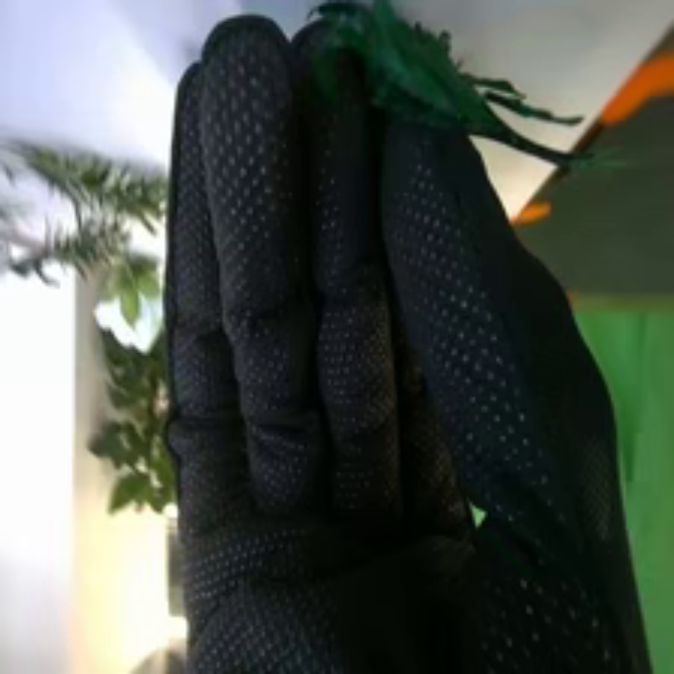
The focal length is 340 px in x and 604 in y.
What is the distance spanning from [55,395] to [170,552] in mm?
1328

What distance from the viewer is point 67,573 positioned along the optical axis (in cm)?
239.2

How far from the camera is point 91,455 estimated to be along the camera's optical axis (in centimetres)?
254.4

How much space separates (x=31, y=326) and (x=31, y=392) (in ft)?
0.882

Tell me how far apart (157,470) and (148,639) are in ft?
3.171

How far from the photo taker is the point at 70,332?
2.447 metres

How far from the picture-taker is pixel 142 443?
275.6 cm

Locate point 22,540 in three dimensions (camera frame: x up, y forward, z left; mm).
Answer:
(-819, 2393, 2251)

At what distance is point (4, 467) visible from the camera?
2.411m

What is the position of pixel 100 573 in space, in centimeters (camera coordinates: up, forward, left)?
(-103.4, 259.5, 184.5)

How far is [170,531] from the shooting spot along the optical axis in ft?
10.739

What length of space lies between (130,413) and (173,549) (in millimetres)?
998

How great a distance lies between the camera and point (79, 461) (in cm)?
246.3

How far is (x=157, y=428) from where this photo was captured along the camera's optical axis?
9.323 ft
